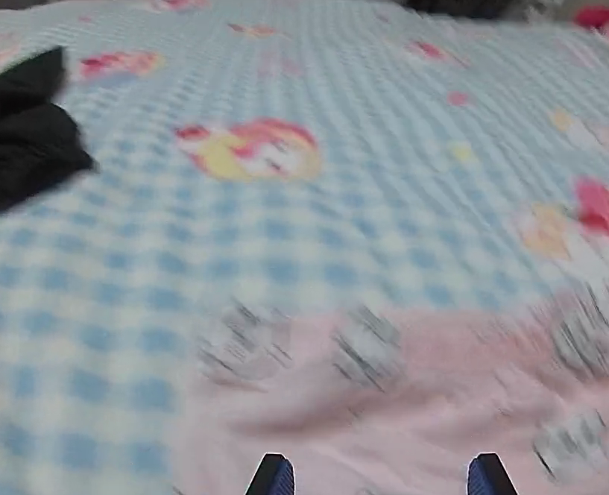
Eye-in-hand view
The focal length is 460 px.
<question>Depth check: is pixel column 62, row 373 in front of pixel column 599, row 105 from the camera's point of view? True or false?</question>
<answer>true</answer>
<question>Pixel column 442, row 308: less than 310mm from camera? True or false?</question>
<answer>true</answer>
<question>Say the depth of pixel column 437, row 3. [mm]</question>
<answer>1864</answer>
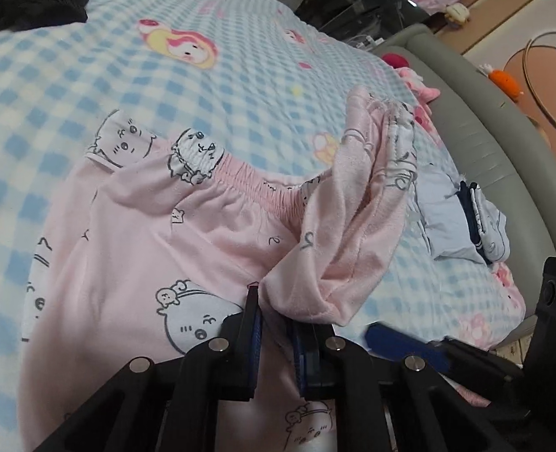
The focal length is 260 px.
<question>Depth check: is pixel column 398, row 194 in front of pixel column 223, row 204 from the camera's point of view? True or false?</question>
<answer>true</answer>
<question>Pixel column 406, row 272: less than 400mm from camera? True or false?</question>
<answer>true</answer>
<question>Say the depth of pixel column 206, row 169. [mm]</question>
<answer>137</answer>
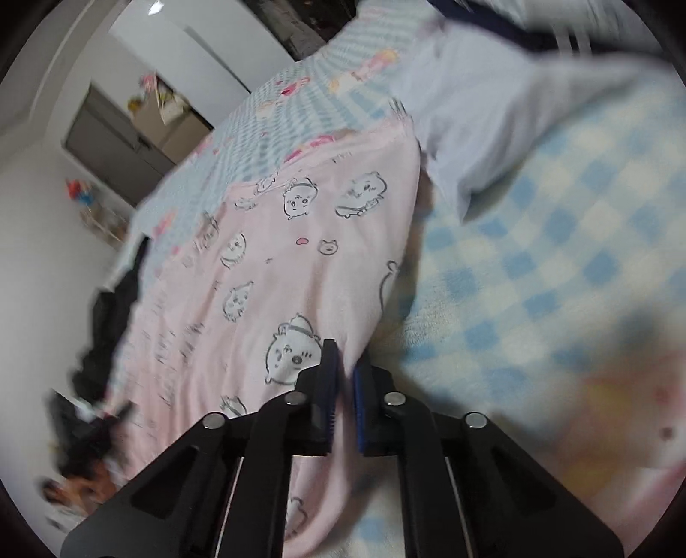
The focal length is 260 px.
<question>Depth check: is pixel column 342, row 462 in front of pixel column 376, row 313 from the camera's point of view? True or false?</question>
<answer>true</answer>
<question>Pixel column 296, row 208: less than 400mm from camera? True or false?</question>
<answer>true</answer>
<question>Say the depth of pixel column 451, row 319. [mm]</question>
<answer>112</answer>
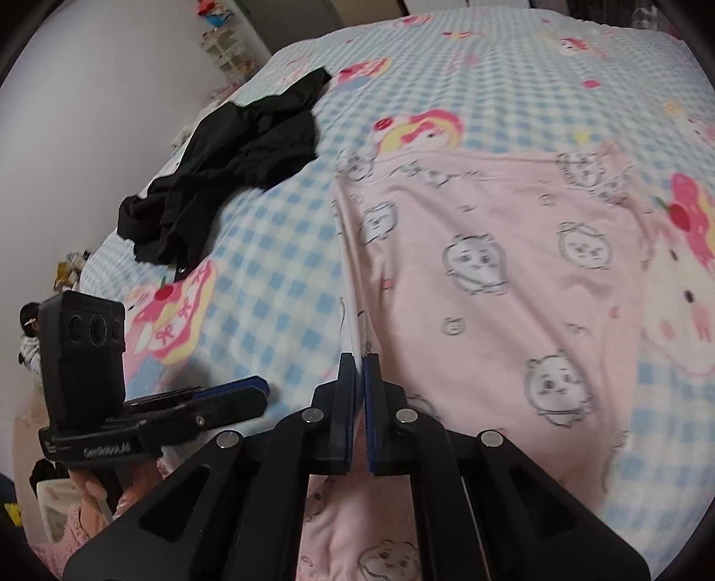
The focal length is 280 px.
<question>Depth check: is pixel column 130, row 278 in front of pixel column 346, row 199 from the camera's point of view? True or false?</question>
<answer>false</answer>
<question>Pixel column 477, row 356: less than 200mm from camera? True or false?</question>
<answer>true</answer>
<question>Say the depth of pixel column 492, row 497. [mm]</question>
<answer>47</answer>
